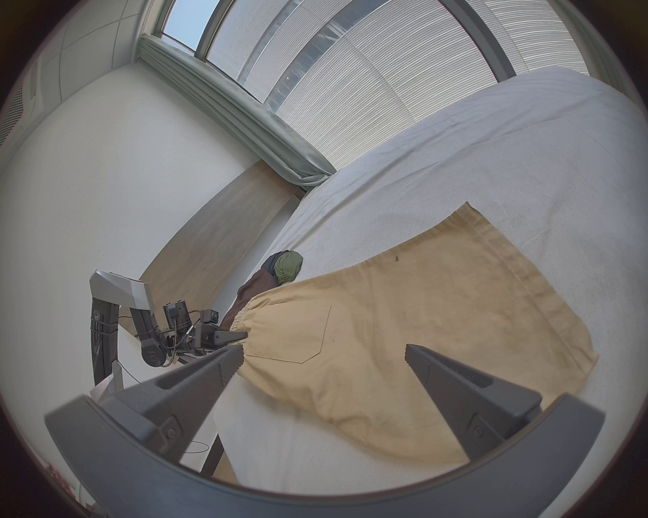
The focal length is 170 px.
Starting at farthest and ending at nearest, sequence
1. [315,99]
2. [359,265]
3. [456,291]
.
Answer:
1. [315,99]
2. [359,265]
3. [456,291]

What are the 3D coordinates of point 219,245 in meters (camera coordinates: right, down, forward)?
(-0.605, -0.086, 0.933)

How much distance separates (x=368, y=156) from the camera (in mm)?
889

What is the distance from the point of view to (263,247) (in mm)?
1109

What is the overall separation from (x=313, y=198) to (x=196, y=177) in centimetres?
80.5

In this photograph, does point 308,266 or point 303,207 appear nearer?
point 308,266

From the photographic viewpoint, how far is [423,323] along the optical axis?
17.1 centimetres

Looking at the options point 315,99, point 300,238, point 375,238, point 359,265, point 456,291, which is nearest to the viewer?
point 456,291

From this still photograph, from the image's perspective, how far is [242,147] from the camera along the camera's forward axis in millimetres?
1179

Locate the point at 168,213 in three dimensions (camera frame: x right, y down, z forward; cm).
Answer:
(-90.4, -27.2, 79.8)

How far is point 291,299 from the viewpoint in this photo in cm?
32.9

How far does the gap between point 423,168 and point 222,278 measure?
103.2 centimetres

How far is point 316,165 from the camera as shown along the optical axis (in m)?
1.211

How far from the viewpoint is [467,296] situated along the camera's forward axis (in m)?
0.152

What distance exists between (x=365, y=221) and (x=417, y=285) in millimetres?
254

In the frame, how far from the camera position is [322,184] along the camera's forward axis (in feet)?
4.108

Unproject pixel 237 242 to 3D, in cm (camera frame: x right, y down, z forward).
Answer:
(-52.2, -10.2, 100.3)

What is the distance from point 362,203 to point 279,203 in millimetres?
908

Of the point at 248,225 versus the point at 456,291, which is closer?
the point at 456,291

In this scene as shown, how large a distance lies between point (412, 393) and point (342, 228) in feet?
1.391

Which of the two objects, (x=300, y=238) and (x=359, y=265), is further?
(x=300, y=238)

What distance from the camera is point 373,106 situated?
2.813 feet

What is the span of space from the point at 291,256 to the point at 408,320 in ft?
1.416
